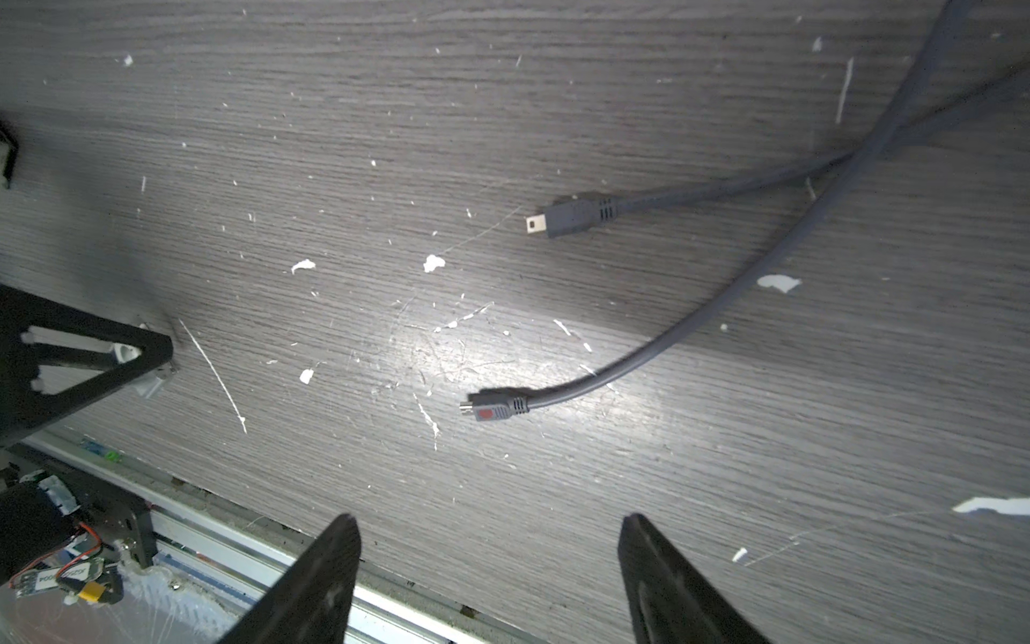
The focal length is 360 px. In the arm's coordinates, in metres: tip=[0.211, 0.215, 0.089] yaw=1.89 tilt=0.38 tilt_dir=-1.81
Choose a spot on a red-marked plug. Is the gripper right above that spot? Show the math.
Red-marked plug: pixel (494, 409)
Going straight down, the gripper lands at: (550, 404)
Error right in the image ≈ -0.027 m
Error up in the image ≈ -0.007 m
Image right, in the arm's axes = (cos(yaw), sin(yaw)) = (cos(1.89), sin(1.89)) = (-0.314, 0.949)
Image up, in the arm's axes = (-sin(yaw), cos(yaw)) = (-0.949, -0.314)
Move = error right × image right + error up × image up = -0.027 × (-0.314, 0.949) + (-0.007) × (-0.949, -0.314) = (0.015, -0.023) m
Goal = tip + move = (0.211, 0.215) + (0.015, -0.023) = (0.226, 0.192) m
Distance to move = √(0.015² + (-0.023)²) = 0.027 m
Lined up (within 0.02 m)? 0.027 ≥ 0.02, so no
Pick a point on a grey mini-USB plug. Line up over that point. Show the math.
Grey mini-USB plug: pixel (569, 216)
Going straight down, the gripper lands at: (550, 404)
Error right in the image ≈ 0.005 m
Error up in the image ≈ 0.075 m
Image right, in the arm's axes = (cos(yaw), sin(yaw)) = (cos(1.89), sin(1.89)) = (-0.314, 0.949)
Image up, in the arm's axes = (-sin(yaw), cos(yaw)) = (-0.949, -0.314)
Move = error right × image right + error up × image up = 0.005 × (-0.314, 0.949) + 0.075 × (-0.949, -0.314) = (-0.073, -0.019) m
Goal = tip + move = (0.211, 0.215) + (-0.073, -0.019) = (0.138, 0.196) m
Distance to move = √((-0.073)² + (-0.019)²) = 0.075 m
Lined up already (within 0.02 m)? 0.075 ≥ 0.02, so no
